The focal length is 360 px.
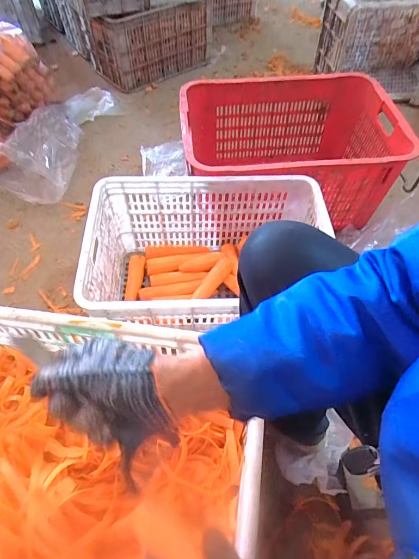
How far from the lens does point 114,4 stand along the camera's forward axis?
1767 mm

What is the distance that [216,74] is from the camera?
2186mm

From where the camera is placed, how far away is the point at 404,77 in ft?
5.700

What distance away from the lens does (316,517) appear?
709 mm

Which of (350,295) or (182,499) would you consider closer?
(350,295)

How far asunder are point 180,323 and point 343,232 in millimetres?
650

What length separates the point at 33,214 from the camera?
1228 mm

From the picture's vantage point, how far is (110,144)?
148.7 cm

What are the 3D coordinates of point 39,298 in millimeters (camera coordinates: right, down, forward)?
(-488, 54, 1035)

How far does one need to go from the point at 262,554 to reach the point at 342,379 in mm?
528

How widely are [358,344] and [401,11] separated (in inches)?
76.25

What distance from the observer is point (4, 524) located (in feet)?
1.603

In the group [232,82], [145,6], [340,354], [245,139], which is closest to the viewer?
[340,354]

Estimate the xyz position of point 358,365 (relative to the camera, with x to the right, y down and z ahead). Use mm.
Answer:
(132, 76, 318)

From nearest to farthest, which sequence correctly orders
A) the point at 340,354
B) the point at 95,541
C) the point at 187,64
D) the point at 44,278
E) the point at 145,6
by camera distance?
the point at 340,354 < the point at 95,541 < the point at 44,278 < the point at 145,6 < the point at 187,64

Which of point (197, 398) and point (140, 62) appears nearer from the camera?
point (197, 398)

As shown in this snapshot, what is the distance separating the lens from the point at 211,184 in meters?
0.891

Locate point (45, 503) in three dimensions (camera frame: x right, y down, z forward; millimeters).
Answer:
(-232, 317, 509)

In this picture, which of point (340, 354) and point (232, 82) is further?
point (232, 82)

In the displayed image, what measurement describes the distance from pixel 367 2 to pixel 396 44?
0.275 meters

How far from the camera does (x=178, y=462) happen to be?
59.7cm

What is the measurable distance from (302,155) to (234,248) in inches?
23.62

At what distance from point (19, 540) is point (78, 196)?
41.98 inches
